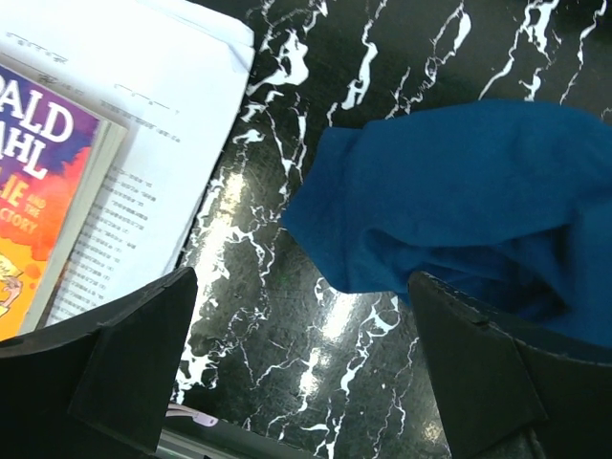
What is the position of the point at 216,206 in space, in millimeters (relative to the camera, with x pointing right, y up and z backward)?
(-71, 21, -292)

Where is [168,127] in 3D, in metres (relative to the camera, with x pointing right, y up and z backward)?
(-0.105, 0.080, -0.280)

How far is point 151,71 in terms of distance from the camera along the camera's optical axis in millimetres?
275

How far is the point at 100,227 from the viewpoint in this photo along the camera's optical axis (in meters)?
0.29

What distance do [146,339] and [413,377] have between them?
261 mm

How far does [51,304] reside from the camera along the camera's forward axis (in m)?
0.30

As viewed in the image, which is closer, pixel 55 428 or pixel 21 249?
pixel 55 428

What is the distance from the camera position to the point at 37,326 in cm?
29.8

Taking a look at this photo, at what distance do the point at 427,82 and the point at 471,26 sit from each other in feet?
0.17

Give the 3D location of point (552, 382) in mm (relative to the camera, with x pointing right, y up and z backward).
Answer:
(43, -26, -64)

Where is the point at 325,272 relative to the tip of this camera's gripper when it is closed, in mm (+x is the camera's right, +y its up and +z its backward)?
(16, -10, -134)

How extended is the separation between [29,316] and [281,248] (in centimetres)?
19.2

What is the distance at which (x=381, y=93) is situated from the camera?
0.28 metres

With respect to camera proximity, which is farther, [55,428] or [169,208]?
[169,208]

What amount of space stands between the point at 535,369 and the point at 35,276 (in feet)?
0.99

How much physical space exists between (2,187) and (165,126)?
11.8 cm

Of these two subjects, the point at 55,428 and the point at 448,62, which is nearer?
the point at 55,428

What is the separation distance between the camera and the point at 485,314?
0.10 meters

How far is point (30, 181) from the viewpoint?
0.25m

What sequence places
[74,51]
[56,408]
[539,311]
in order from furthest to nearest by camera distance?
[74,51] > [539,311] > [56,408]

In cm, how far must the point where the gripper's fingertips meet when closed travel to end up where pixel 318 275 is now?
15.1

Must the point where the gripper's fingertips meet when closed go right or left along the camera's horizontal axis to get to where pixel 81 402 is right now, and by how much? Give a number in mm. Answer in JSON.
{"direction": "left", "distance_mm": 44}

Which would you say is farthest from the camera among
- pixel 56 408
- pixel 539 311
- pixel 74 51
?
pixel 74 51

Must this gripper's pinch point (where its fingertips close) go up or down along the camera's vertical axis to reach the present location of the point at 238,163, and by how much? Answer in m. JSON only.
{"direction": "up", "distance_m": 0.073}

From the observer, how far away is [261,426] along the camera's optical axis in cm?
31.4

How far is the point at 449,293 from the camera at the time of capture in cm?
11.7
